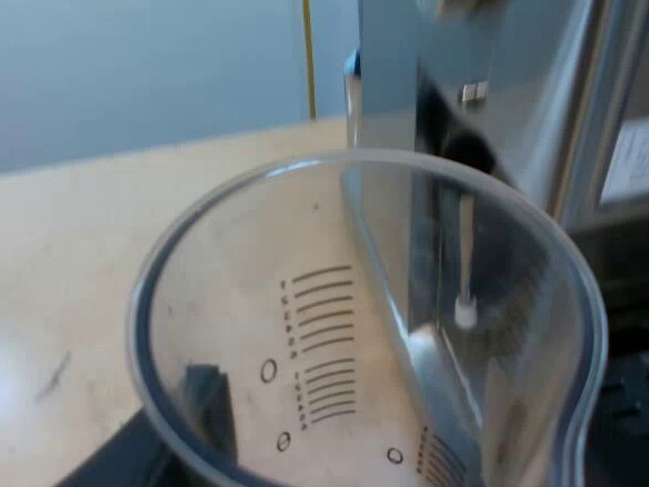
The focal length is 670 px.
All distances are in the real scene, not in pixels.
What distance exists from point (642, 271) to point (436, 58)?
21.9cm

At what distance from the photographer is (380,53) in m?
0.364

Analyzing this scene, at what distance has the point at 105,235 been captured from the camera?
0.555 m

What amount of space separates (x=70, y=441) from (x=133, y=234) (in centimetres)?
18.6

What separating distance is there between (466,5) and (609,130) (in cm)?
7.4

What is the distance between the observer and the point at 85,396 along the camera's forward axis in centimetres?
44.6

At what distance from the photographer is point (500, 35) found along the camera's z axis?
0.214 m

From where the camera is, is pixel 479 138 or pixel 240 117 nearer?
pixel 479 138

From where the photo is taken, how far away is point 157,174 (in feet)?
1.996

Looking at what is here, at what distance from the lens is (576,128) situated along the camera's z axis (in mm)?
181

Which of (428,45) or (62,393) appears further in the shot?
(62,393)

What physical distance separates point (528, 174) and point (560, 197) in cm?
1.6

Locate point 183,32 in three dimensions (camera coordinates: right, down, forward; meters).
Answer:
(-0.210, -0.315, 1.027)

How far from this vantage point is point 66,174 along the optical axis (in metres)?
0.617

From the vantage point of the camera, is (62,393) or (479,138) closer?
(479,138)

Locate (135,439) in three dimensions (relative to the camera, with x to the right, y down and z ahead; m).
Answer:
(-0.025, 0.026, 0.089)

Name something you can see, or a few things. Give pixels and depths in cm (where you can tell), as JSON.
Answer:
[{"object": "clear measuring glass", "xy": [339, 345]}, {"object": "espresso machine", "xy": [495, 100], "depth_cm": 22.6}]

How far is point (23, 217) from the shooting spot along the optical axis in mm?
578
